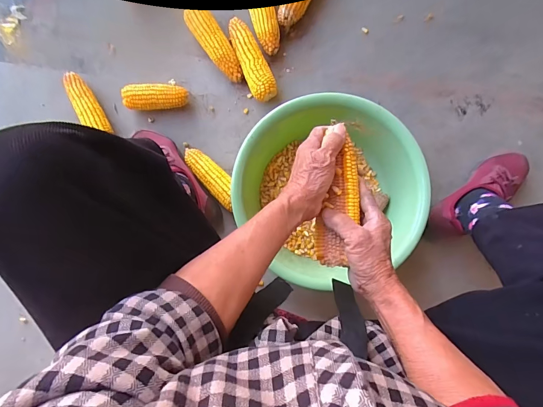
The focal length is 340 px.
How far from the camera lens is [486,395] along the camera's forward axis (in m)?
0.303

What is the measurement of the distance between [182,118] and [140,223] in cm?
50.2

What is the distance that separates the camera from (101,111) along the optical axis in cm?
72.9

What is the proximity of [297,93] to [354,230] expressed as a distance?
453 mm

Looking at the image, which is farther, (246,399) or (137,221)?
(137,221)

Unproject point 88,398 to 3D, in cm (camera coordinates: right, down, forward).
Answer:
(-9.9, 10.6, 18.6)

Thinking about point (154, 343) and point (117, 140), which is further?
point (117, 140)

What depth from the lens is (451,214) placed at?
633mm

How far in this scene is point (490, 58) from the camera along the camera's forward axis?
2.434 feet

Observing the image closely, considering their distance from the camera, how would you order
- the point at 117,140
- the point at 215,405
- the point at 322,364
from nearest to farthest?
the point at 215,405, the point at 322,364, the point at 117,140

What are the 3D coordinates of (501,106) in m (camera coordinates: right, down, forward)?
(0.498, -0.211, 0.739)

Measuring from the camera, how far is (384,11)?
0.755m

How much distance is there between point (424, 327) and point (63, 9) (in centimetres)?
94.4

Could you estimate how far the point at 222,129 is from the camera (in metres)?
0.756

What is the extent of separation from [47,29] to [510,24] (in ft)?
3.337

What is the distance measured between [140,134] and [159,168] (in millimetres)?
417

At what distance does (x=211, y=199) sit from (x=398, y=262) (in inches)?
15.07

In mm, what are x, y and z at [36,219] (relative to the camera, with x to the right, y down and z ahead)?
(-178, 12, 261)

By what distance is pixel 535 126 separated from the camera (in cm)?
73.5

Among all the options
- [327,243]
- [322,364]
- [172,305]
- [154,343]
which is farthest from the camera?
[327,243]

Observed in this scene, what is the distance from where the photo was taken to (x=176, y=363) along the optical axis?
23.5cm

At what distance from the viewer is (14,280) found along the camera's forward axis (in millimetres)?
277

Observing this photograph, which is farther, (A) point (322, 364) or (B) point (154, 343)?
(B) point (154, 343)
